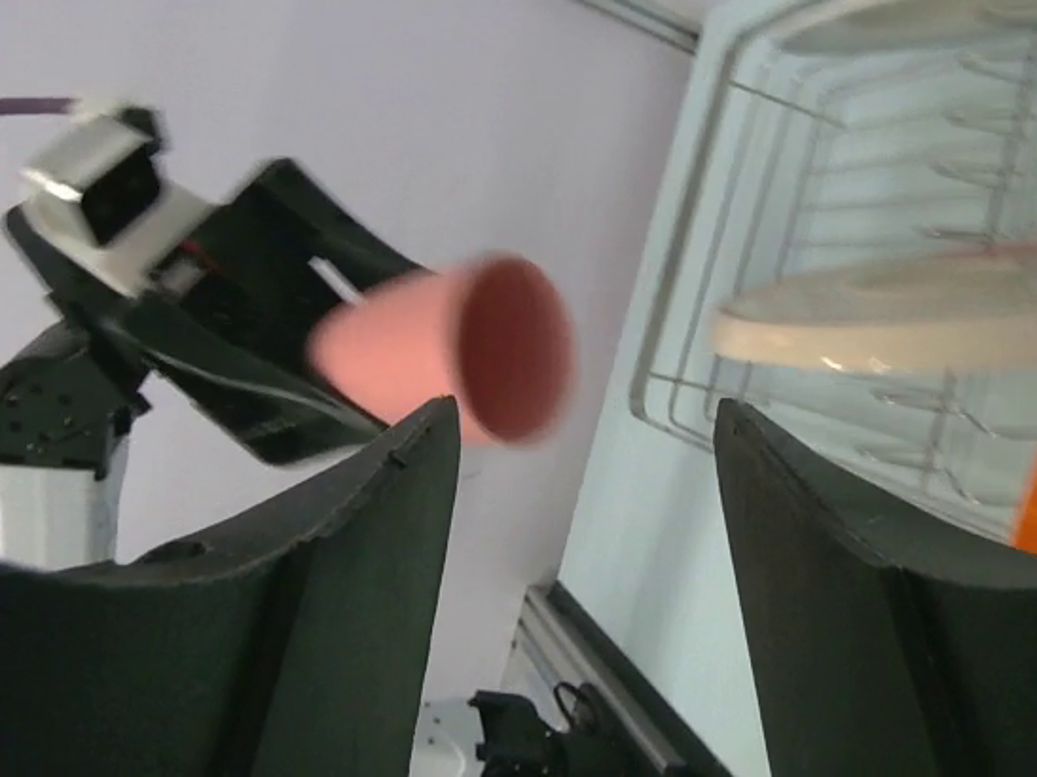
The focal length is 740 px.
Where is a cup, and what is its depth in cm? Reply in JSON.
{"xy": [452, 351], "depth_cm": 27.2}
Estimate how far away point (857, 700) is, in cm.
7.0
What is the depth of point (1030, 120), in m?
0.425
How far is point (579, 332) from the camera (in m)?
0.936
